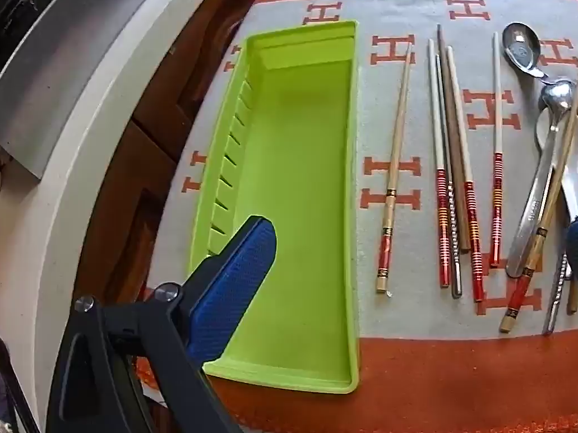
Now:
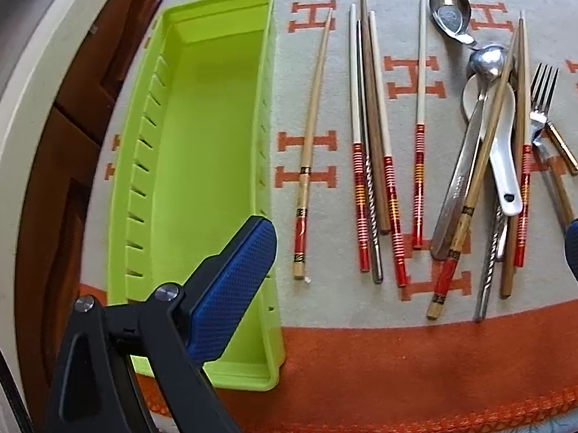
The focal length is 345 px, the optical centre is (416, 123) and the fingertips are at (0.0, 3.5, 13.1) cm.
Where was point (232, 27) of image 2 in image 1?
[315, 56]
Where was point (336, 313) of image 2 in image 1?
[415, 325]
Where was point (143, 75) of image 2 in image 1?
[229, 98]
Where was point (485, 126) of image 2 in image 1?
[557, 155]
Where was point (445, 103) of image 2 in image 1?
[520, 133]
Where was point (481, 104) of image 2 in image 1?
[553, 135]
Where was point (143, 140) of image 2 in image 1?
[228, 157]
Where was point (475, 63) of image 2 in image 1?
[546, 96]
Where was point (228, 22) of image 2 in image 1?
[311, 52]
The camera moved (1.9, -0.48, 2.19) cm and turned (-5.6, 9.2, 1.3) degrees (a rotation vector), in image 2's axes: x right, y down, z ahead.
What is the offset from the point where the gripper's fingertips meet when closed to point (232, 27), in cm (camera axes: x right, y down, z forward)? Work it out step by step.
In image 1: (315, 56)
Lens distortion: too large to triangulate
Estimated depth: about 28.6 cm
Right of the camera: about -17.4 cm
Down from the camera: about -9.2 cm
Offset = (right, down, depth) - fingertips = (-17.4, -9.2, 28.6) - (0.0, 3.5, 13.1) = (-17.4, -12.7, 15.5) cm
Between the fingers? no
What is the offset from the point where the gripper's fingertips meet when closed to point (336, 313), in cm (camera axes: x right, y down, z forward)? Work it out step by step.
In image 1: (415, 325)
Lens distortion: too large to triangulate
Estimated depth: about 18.9 cm
Right of the camera: about -5.0 cm
Down from the camera: about 11.9 cm
Offset = (right, down, depth) - fingertips = (-5.0, 11.9, 18.9) - (0.0, 3.5, 13.1) = (-5.0, 8.4, 5.8) cm
Between the fingers? no
